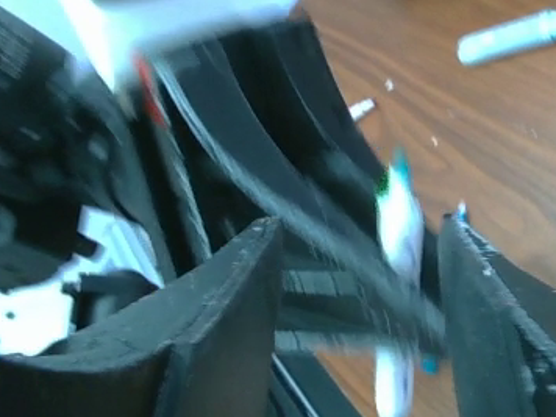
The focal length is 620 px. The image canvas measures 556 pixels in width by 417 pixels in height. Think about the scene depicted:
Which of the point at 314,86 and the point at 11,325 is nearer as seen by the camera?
the point at 314,86

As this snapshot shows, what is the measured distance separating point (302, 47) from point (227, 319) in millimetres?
131

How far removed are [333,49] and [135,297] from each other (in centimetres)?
31.6

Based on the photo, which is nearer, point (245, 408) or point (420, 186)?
point (245, 408)

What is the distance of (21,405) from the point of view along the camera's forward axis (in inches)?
1.92

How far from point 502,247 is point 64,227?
0.28 m

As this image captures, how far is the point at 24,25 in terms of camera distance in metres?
0.25

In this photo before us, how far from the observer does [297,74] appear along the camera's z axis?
203mm

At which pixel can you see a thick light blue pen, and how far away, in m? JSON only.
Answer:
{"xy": [517, 38], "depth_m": 0.444}

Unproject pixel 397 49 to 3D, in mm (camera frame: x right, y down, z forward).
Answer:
(111, -148, 555)

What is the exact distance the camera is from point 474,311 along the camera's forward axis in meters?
0.10

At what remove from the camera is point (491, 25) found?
484mm

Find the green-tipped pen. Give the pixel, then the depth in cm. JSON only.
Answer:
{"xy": [400, 225], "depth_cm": 17.3}

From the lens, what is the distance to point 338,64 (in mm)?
609

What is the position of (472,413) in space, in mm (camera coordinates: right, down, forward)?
(34, 36, 107)

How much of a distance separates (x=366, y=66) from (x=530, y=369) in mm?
535

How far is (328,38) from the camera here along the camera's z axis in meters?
0.64

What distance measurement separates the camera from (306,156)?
8.06 inches

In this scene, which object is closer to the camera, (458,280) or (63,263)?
(458,280)
